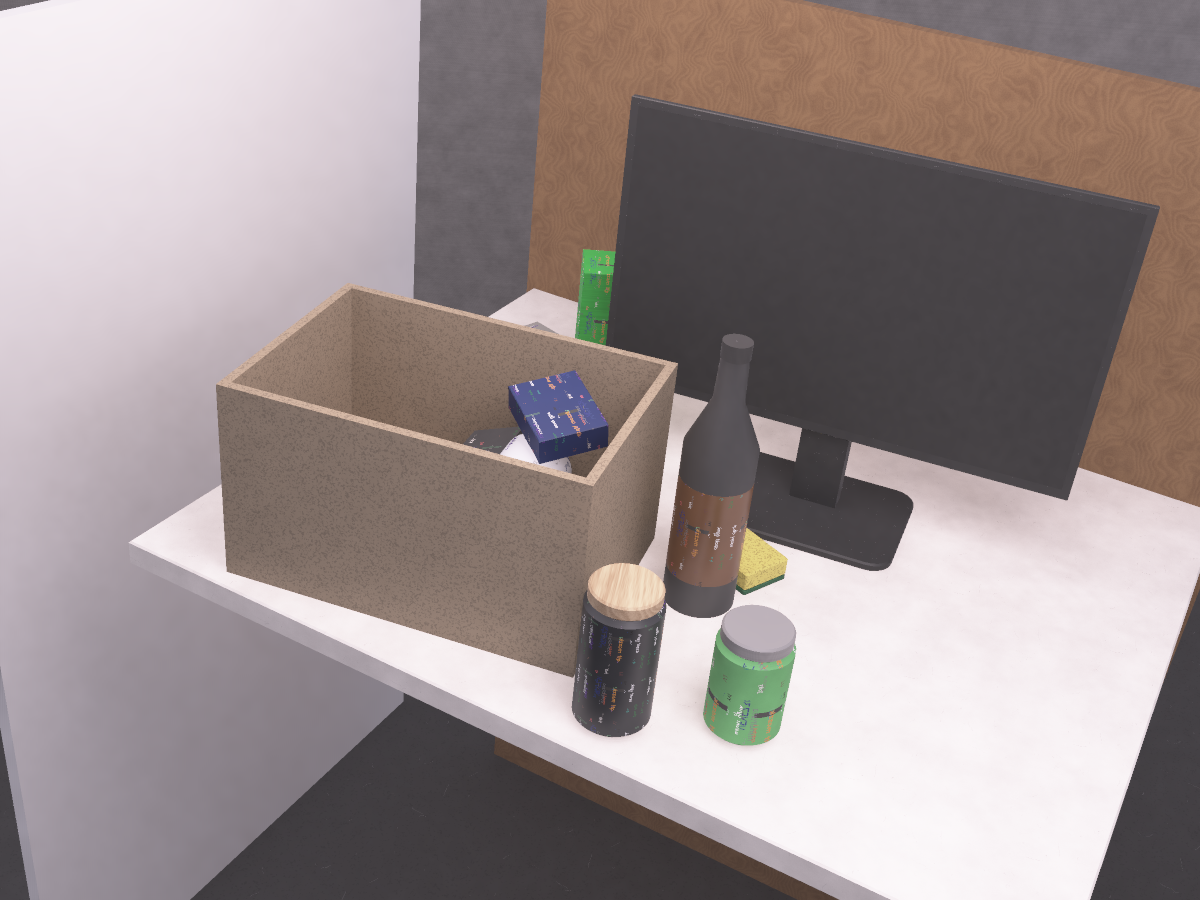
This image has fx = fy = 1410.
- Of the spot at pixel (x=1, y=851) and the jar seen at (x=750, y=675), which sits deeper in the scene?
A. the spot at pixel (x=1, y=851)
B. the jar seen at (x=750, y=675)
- A
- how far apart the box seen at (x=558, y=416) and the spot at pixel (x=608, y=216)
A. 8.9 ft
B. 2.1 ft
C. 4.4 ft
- B
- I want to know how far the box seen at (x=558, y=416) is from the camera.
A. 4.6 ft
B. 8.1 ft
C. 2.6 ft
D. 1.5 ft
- A
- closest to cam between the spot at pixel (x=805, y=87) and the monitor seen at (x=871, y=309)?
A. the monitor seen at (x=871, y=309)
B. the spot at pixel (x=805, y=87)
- A
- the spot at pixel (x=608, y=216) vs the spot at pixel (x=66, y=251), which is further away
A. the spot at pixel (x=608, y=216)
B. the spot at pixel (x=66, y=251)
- A
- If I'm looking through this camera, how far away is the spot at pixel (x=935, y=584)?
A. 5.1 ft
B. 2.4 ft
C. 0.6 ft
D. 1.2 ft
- A
